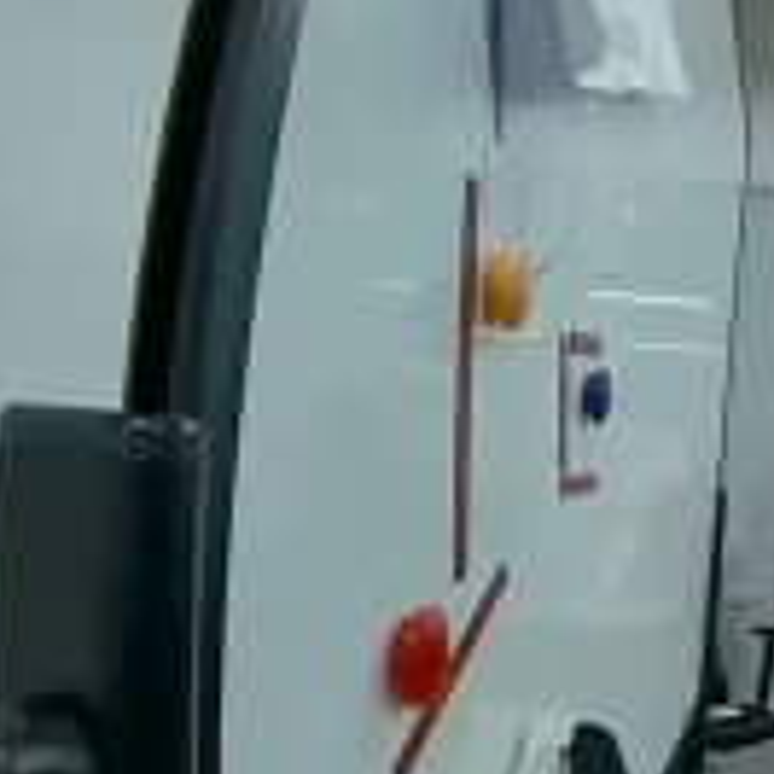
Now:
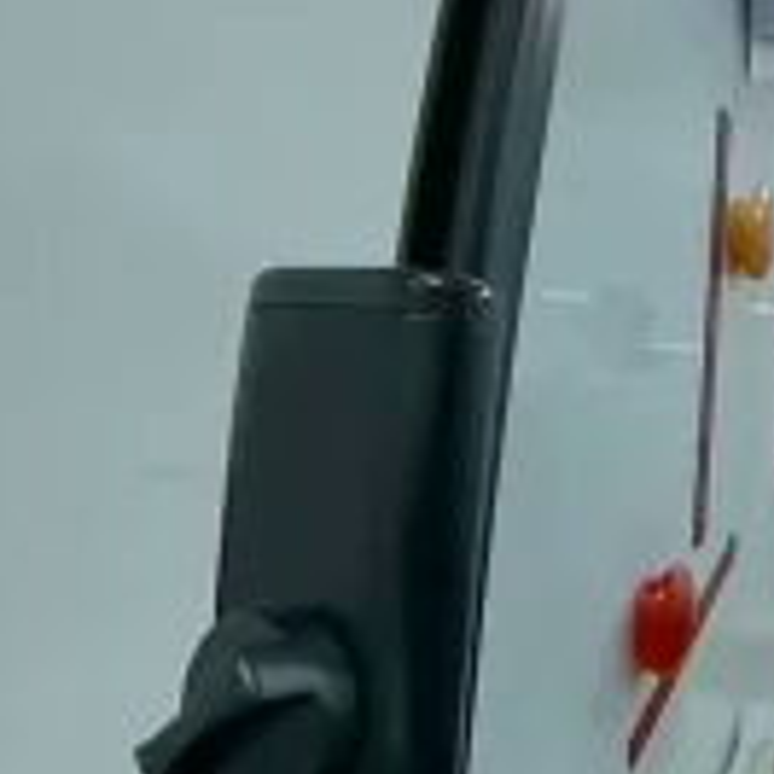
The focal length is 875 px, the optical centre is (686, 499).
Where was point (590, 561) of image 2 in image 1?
[341, 614]
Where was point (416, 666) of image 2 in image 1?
[144, 746]
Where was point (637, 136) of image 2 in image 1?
[368, 223]
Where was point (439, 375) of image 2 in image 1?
[148, 509]
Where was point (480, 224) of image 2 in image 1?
[195, 346]
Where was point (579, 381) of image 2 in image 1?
[311, 460]
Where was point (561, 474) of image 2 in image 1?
[298, 545]
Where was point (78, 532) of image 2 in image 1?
out of view
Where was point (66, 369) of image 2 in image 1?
out of view
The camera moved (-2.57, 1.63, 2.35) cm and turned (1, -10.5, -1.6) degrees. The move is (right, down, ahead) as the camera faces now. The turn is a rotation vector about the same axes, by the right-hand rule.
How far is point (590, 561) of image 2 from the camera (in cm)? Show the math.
Same point in image 1: (341, 614)
Lens distortion: too large to triangulate
Depth by eye ≈ 19.0 cm
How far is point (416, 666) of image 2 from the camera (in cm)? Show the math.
Same point in image 1: (144, 746)
Lens distortion: too large to triangulate
Depth by eye ≈ 11.1 cm
